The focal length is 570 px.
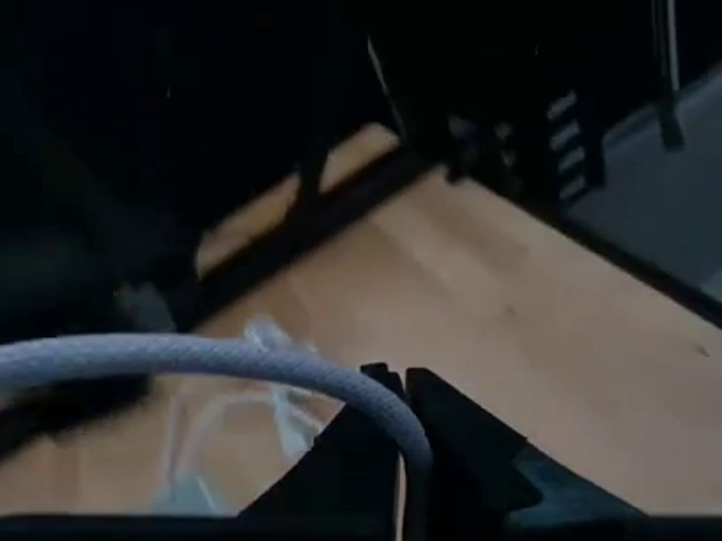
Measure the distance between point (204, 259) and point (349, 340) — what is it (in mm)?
276

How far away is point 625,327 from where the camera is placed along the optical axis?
19.12 inches

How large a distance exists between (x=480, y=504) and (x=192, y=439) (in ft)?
1.879

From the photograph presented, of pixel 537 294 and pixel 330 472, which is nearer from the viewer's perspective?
pixel 330 472

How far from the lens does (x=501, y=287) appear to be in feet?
1.873

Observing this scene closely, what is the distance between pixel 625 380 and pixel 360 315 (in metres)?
0.270

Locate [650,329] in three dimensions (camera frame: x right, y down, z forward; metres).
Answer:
(0.238, 0.049, 0.475)

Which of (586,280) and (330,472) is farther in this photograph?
(586,280)

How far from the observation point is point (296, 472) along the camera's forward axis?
65 mm

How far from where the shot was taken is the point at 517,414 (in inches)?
18.35

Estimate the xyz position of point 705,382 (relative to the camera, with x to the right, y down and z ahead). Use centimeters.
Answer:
(25.6, 8.4, 42.8)

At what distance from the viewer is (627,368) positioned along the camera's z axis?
45.9cm

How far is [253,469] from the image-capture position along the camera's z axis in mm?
525

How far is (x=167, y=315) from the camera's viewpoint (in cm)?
69.5

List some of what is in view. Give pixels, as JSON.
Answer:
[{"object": "white cord", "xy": [92, 354]}]

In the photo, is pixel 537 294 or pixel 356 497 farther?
pixel 537 294

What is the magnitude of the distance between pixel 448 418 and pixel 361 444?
0.051 ft

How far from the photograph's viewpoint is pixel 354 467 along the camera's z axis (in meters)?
0.066
